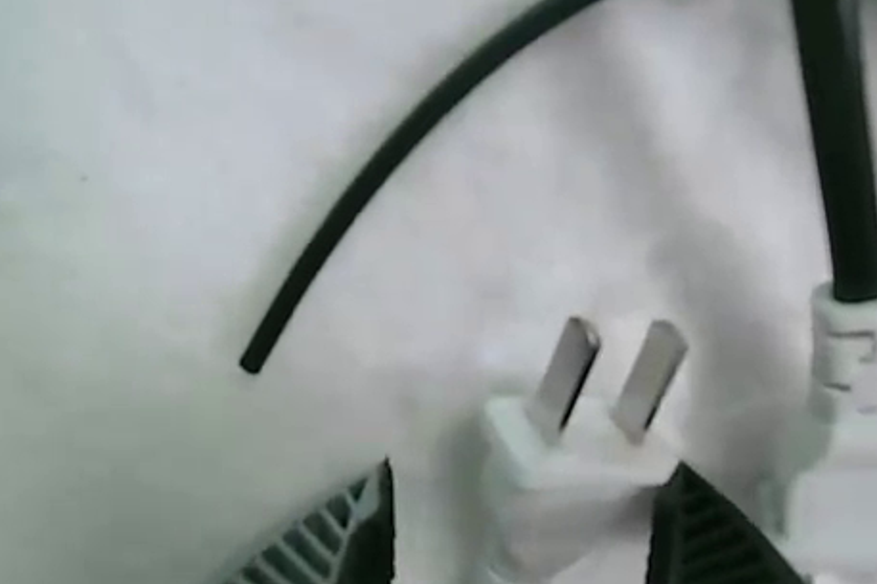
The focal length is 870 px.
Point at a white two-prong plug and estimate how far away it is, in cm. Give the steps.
Location: (575, 458)
Edges: (489, 400), (614, 525)
Size in the image = √((614 − 489)² + (525 − 400)²) = 177 px
Physical size ≈ 2.4 cm
Distance = focal length × physical size / size in the image = 870 × 2.4 / 177 = 11.8 cm
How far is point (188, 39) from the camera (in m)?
0.108
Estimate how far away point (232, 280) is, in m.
0.118
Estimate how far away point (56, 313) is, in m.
0.121
